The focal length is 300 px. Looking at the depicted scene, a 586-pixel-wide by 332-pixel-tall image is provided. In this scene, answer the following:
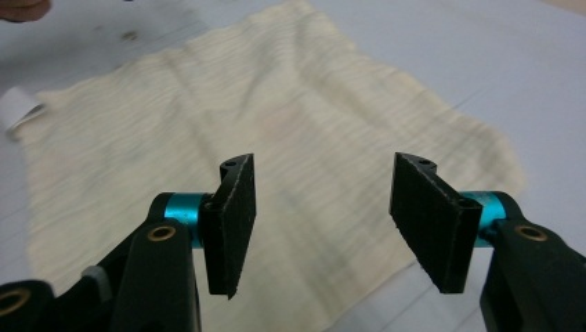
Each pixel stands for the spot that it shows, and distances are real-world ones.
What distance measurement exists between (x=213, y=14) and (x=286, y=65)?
0.14 metres

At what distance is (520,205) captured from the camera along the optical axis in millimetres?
168

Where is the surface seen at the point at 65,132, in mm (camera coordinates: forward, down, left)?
(249, -28, 190)

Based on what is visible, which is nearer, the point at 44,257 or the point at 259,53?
the point at 44,257

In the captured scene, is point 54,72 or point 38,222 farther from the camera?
point 54,72

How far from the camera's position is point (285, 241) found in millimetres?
171

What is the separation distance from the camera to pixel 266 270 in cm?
16.3

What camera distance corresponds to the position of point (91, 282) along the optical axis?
0.06 metres

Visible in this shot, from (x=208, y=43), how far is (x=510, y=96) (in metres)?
0.27

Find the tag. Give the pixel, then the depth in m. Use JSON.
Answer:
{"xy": [17, 107], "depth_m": 0.276}

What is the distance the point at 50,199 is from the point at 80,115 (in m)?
0.08

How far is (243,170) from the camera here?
0.312 ft

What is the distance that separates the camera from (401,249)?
16.1cm

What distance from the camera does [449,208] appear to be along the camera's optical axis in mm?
73

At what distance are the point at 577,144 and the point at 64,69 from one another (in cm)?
43.5

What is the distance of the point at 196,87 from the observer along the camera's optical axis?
0.26m

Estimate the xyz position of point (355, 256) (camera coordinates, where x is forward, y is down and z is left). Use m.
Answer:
(0.162, 0.049, -0.034)

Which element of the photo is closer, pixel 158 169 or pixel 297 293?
pixel 297 293

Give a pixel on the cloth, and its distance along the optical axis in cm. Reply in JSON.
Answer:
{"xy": [208, 118], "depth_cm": 23.7}
